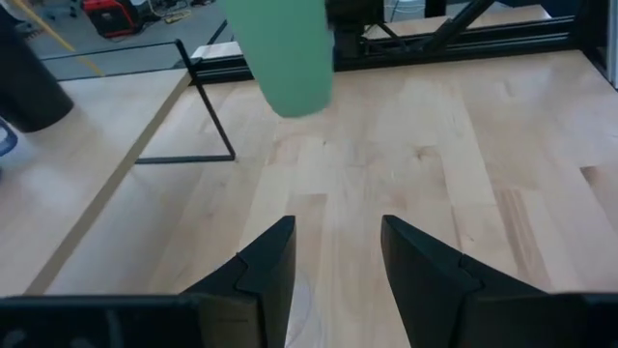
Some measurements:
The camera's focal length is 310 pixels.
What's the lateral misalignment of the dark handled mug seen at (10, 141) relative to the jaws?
It's 28.7 cm to the left.
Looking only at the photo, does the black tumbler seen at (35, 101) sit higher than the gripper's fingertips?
Yes.
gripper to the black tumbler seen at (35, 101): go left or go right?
From what I can see, left.
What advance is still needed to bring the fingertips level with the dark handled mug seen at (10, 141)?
About 18.0 cm, forward only.
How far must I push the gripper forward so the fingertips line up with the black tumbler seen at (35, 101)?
Roughly 22.0 cm ahead of the tips.
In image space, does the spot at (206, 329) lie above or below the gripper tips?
In the frame, the spot at (206, 329) is below the gripper tips.
